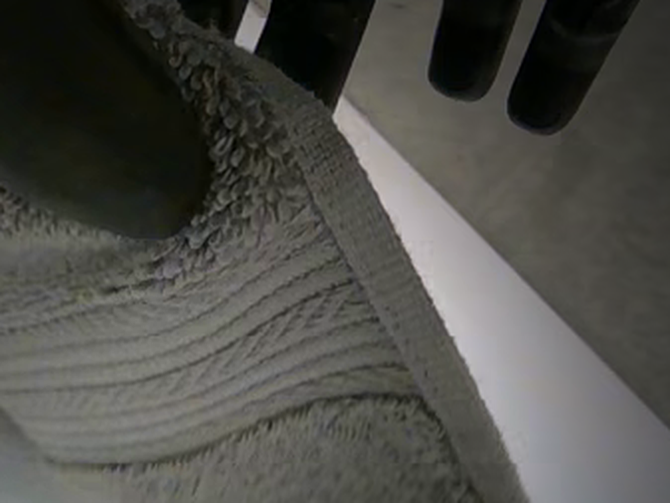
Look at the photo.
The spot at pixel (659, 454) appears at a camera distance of 61.0 centimeters.
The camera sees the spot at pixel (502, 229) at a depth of 74.0 centimeters.
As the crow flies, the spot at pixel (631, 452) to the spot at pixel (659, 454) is 3.4 centimeters.
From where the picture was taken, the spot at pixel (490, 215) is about 74.7 centimeters away.
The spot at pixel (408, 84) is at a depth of 79.4 centimeters.
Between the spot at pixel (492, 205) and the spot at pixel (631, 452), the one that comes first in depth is the spot at pixel (631, 452).
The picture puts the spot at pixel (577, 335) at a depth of 69.3 centimeters.
